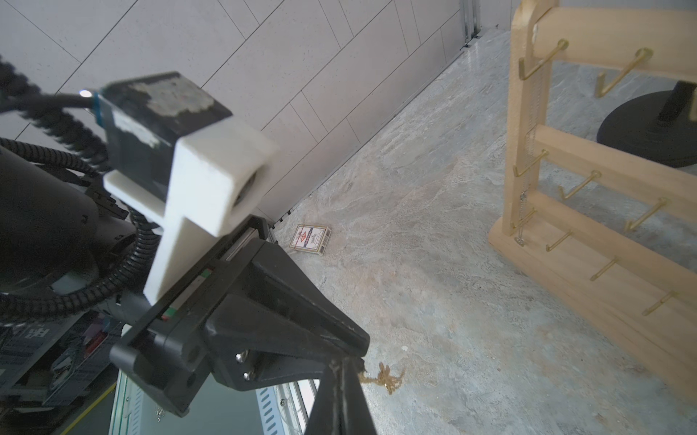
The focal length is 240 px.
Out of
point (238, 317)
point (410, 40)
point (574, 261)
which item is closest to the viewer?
point (238, 317)

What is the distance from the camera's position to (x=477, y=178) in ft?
1.426

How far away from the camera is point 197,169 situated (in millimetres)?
76

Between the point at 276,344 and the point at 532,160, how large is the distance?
26.9 centimetres

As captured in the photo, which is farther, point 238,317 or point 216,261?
point 216,261

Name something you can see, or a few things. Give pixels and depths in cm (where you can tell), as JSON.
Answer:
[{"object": "silver chain", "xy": [526, 180]}, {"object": "small card box", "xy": [310, 239], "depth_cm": 55.8}, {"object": "jewelry display stand", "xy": [603, 169], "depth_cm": 18.4}]

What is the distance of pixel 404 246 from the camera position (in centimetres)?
44.8

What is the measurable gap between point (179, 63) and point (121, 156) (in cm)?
51.6

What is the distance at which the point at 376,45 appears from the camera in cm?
58.7

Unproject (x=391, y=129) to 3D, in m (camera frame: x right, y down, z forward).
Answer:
(0.134, -0.237, 0.613)

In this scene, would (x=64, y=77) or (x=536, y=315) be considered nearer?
(x=536, y=315)

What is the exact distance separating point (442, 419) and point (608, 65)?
357 mm

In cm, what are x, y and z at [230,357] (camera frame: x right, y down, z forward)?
(-5.5, 6.0, 12.4)

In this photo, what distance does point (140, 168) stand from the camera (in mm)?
84

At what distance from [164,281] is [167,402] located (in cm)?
5.5

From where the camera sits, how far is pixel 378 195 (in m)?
0.537

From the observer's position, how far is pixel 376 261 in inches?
18.20

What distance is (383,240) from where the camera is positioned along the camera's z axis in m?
0.477
